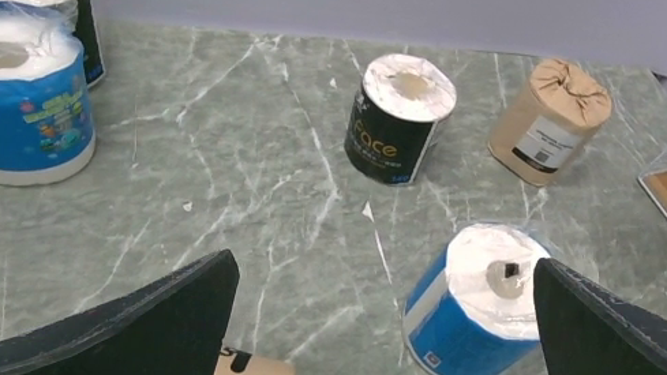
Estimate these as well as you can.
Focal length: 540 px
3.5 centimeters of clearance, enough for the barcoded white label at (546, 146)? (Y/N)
N.
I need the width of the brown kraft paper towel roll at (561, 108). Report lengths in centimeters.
Roughly 9.2 centimeters.
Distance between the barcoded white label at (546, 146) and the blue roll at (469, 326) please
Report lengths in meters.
Roughly 0.289 meters.
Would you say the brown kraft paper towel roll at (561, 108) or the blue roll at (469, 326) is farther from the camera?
The brown kraft paper towel roll.
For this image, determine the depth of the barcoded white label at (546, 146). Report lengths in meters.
Roughly 0.615 meters.
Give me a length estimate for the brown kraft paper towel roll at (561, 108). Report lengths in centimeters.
Roughly 14.0 centimeters.
